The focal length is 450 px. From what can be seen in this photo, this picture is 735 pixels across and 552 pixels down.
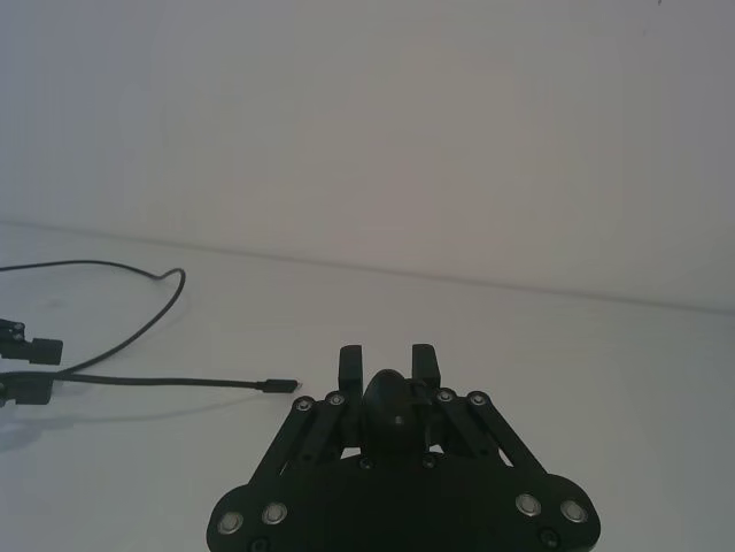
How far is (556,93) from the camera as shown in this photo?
44.3cm

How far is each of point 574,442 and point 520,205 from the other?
0.277 metres

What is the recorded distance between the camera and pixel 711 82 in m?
0.407

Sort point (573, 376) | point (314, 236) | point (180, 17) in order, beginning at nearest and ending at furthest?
point (573, 376), point (180, 17), point (314, 236)

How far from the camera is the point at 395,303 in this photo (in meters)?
0.451

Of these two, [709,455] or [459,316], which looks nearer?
[709,455]

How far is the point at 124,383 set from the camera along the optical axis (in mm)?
340

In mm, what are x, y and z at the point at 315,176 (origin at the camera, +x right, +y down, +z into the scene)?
(-65, -118, 535)

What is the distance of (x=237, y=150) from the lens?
532 millimetres

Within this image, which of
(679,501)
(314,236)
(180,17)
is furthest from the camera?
(314,236)

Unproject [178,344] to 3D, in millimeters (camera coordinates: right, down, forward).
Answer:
(-166, 59, 391)

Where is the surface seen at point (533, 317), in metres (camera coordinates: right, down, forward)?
(0.157, 0.040, 0.432)

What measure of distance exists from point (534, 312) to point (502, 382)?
0.367 feet

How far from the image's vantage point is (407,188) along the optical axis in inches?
20.62

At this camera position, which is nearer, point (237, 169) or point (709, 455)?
point (709, 455)

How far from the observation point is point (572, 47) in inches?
16.65

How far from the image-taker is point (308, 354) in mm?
382

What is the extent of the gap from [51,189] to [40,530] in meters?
0.472

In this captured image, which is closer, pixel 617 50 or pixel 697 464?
pixel 697 464

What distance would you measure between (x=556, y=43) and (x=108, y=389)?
492mm

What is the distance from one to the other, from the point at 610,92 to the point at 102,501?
1.727ft

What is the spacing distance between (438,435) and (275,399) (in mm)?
222

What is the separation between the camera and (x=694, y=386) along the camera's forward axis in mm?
354
